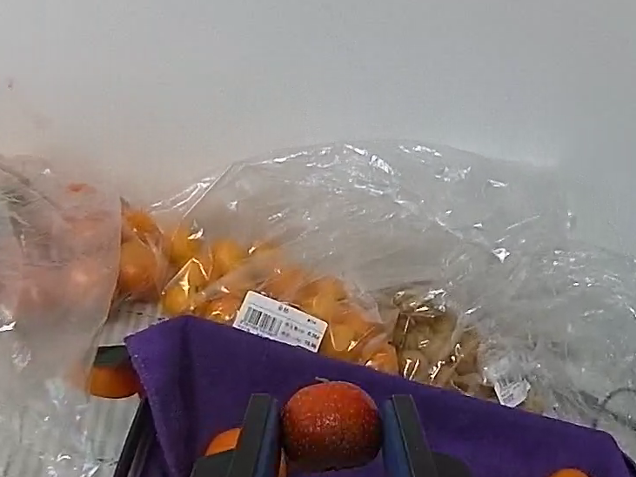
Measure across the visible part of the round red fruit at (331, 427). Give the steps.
Real size ≈ 2.0 cm
Edge pixels: (327, 381), (336, 469)
Size in the image = √((336 − 327)² + (469 − 381)²) = 88 px
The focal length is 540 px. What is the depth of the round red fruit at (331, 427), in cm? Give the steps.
Distance = focal length × real size ÷ size in the image = 540 × 2.0 ÷ 88 = 12.3 cm
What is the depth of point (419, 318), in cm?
39.4
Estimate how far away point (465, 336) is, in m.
0.38
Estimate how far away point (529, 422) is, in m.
0.34
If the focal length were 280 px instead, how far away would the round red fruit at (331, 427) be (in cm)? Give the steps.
Distance = focal length × real size ÷ size in the image = 280 × 2.0 ÷ 88 = 6.4 cm
